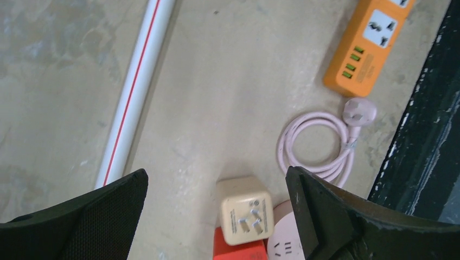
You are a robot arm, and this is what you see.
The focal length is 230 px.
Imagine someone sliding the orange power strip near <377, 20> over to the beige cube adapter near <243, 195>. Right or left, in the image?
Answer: Left.
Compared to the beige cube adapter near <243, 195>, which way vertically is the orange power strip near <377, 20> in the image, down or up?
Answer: Up.
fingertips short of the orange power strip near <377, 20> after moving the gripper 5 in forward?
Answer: Yes.
